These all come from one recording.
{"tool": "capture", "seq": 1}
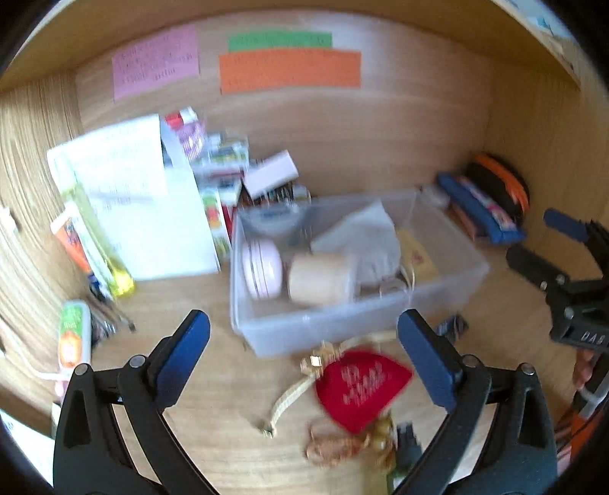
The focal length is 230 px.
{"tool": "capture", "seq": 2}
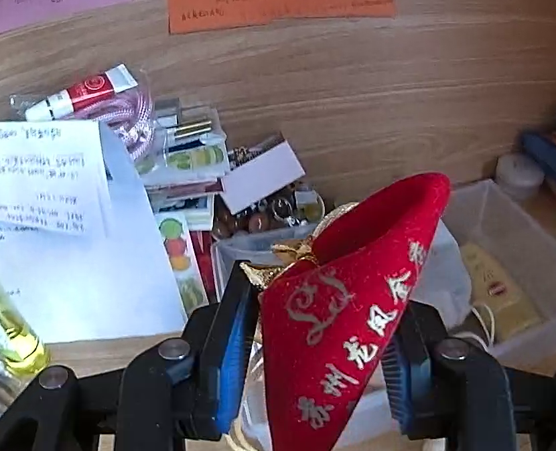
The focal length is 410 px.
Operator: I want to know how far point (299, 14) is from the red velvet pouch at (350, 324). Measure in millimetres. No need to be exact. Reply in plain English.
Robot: Approximately 322 millimetres.
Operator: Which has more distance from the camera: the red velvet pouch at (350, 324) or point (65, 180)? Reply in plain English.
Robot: Point (65, 180) is the farther one.
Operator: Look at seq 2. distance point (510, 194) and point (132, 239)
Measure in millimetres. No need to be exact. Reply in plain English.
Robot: They're about 420 millimetres apart.
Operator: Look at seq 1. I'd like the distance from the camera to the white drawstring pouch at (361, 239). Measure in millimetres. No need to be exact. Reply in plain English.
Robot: It's 269 millimetres away.
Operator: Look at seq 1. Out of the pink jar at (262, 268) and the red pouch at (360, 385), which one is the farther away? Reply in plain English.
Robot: The pink jar, it's more distant.
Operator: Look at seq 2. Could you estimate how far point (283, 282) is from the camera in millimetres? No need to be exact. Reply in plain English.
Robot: Somewhere near 90 millimetres.
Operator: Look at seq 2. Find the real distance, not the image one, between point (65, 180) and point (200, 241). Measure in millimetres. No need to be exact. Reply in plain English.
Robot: My estimate is 136 millimetres.
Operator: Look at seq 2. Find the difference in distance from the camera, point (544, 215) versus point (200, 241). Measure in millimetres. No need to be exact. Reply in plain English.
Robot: 88 millimetres behind.
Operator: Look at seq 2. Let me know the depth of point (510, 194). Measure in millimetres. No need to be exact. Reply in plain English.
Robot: Estimated at 442 millimetres.
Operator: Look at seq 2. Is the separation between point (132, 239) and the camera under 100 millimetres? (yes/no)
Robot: No.
